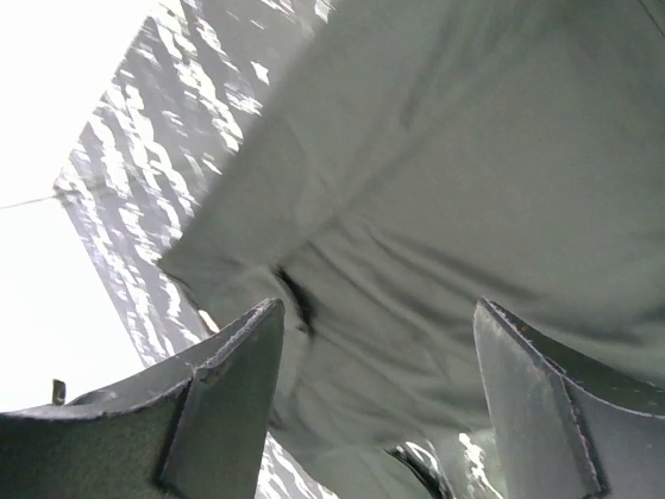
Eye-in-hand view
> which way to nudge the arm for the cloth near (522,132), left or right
Right for the cloth near (522,132).
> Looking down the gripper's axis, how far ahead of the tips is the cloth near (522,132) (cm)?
Something like 14.9 cm.
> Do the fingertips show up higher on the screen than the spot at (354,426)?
Yes.
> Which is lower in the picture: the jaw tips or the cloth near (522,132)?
The jaw tips are lower in the picture.
